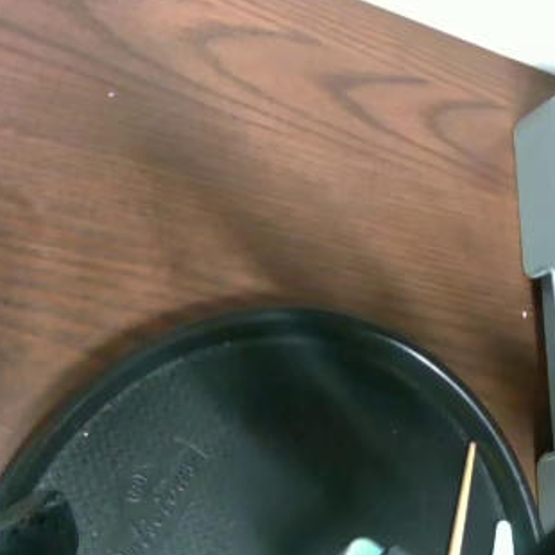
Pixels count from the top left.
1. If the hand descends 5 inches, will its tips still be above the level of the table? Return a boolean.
true
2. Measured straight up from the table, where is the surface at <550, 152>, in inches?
1.6 inches
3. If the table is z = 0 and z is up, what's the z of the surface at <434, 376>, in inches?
0.6 inches
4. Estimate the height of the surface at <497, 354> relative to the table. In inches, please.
0.0 inches
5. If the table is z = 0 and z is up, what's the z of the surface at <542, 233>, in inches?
1.0 inches
